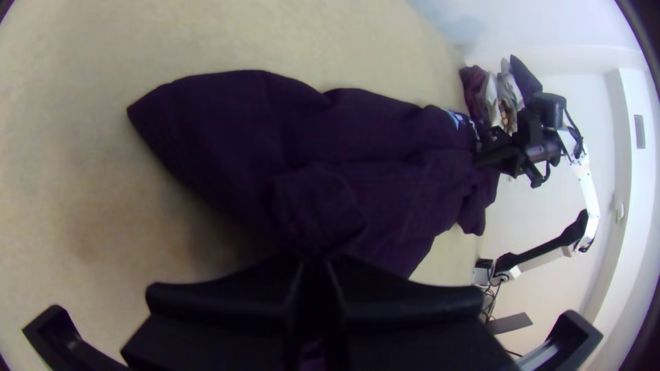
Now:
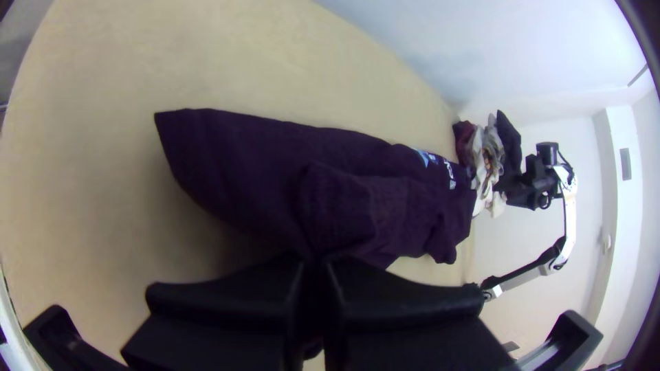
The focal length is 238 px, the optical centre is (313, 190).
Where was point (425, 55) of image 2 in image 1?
out of view
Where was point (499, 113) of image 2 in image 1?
[513, 58]
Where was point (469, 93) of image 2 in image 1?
[474, 35]
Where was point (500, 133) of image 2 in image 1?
[517, 82]
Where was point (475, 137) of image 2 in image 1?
[488, 86]
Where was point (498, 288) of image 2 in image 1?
[516, 269]
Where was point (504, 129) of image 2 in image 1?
[523, 77]
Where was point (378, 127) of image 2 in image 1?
[347, 67]
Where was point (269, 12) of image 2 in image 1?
out of view
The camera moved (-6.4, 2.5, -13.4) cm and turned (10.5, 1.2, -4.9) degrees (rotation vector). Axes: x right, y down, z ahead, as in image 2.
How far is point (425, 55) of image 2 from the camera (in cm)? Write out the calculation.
Same point in image 1: out of view, so can't triangulate
Estimated depth ~ 49.9 cm
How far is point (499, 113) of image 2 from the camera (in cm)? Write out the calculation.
Same point in image 1: (513, 58)
Lens distortion: too large to triangulate
Estimated depth ~ 63.0 cm
